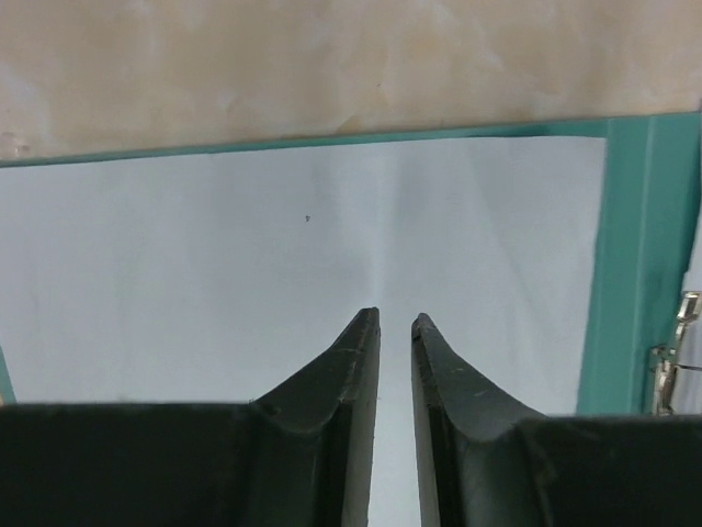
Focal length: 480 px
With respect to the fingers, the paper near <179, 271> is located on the left.
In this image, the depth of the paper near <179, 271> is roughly 7 inches.
